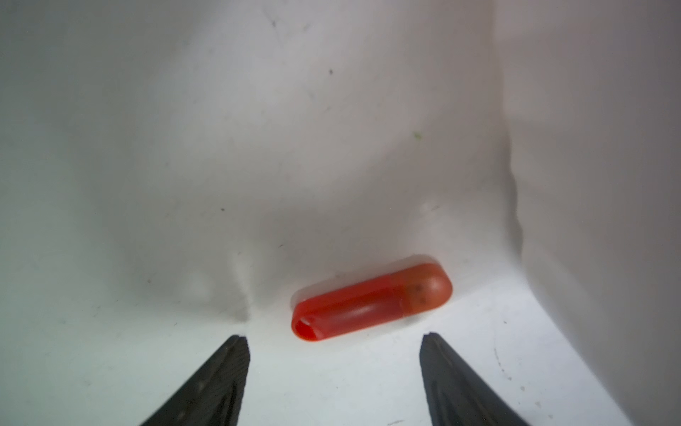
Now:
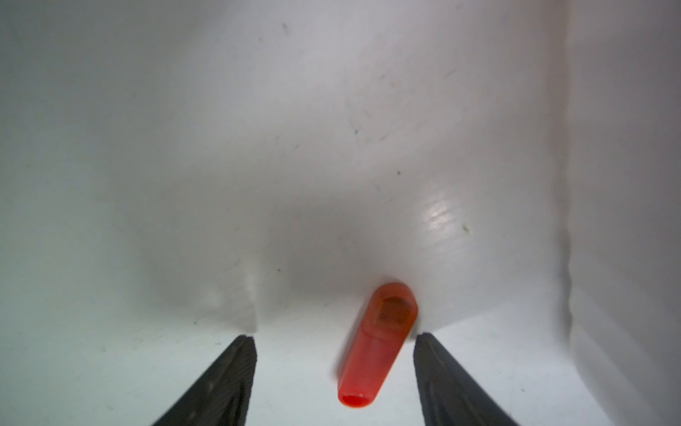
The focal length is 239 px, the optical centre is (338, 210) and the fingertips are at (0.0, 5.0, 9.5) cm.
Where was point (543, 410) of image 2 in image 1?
[530, 342]
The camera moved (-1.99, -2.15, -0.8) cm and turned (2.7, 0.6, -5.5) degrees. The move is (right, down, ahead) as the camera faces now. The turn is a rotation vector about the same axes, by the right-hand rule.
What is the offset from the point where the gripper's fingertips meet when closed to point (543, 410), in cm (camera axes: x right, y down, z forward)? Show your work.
In image 1: (530, 342)
Lens distortion: small, but non-square pixels can throw off triangulation
Depth ≈ 11.5 cm
Right of the camera ≈ 10.0 cm
Down from the camera ≈ 9.0 cm
Offset = (right, down, depth) - fingertips = (10.0, 9.0, 11.5) - (0.0, 5.0, 9.5) = (10.0, 4.0, 2.0) cm
Would the fingertips close on that exact spot? no
